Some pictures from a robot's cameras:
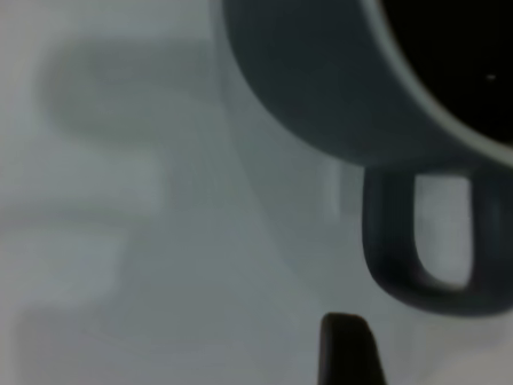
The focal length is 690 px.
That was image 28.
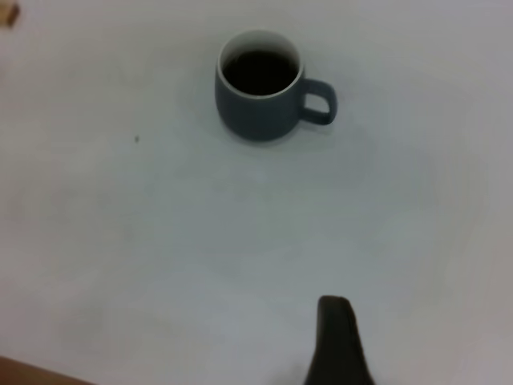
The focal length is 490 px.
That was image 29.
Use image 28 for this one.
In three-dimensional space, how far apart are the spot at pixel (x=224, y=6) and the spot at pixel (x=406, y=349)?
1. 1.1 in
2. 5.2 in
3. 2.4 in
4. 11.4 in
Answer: 2.
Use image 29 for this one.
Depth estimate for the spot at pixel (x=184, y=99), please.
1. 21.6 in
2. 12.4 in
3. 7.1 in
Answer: 1.
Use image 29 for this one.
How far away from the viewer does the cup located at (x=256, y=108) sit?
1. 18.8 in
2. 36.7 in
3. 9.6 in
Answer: 1.
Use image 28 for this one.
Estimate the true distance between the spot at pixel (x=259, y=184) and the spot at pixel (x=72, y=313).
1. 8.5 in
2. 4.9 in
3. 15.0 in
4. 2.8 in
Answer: 4.
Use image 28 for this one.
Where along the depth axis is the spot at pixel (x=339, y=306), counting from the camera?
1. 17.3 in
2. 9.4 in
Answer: 2.
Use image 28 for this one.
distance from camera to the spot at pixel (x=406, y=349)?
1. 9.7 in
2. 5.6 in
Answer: 1.
